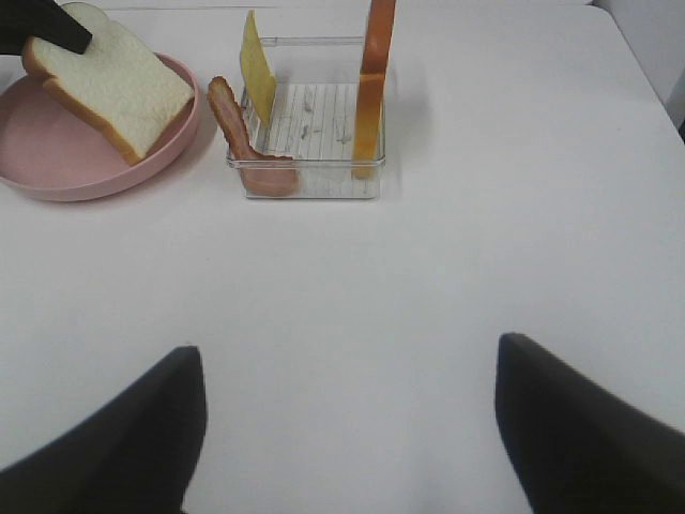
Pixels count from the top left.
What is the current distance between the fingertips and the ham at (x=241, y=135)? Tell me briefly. The ham at (x=241, y=135) is 0.349 metres away.
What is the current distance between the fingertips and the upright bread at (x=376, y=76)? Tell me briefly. The upright bread at (x=376, y=76) is 0.325 metres away.
